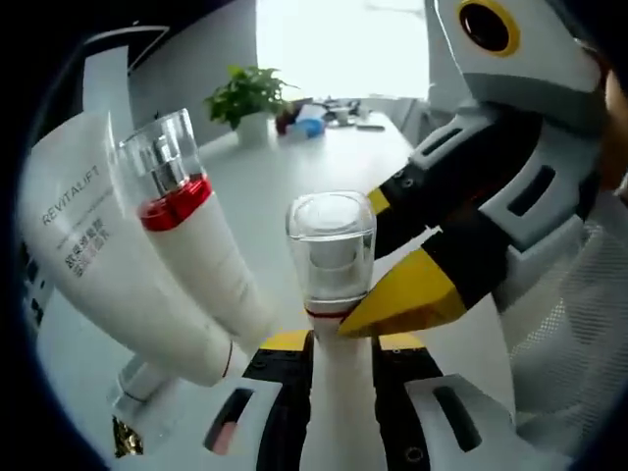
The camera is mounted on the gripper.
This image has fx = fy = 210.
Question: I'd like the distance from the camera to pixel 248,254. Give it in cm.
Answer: 23.1 cm.

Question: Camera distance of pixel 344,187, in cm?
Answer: 34.5 cm.

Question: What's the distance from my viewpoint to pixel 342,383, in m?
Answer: 0.122 m.

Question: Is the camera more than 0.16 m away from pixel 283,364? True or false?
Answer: False.

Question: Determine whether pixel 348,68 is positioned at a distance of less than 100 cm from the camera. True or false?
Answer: False.

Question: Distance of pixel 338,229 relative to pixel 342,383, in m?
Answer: 0.120 m.

